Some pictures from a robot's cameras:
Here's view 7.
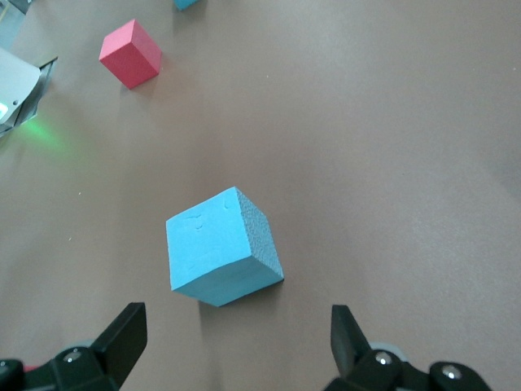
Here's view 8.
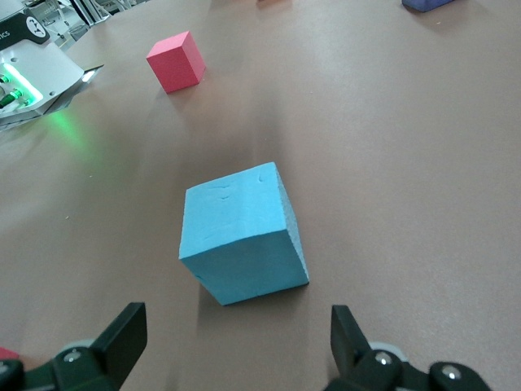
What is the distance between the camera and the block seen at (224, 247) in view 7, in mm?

about 210 millimetres

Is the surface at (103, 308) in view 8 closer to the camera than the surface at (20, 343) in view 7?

yes

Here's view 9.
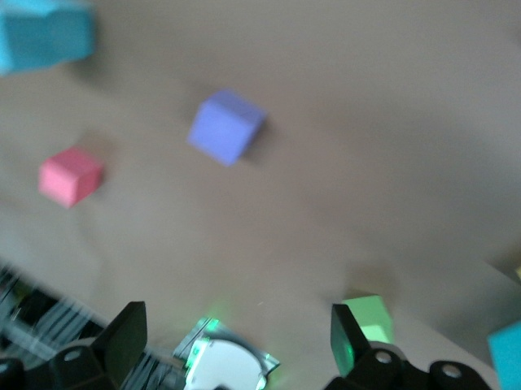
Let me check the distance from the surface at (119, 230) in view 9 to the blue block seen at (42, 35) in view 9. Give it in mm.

about 347 millimetres

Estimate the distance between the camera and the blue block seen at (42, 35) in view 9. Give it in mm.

about 364 millimetres

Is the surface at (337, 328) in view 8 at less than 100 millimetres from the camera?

no

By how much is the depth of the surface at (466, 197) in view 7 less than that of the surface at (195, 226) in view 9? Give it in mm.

321 millimetres

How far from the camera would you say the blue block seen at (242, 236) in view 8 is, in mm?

about 168 millimetres

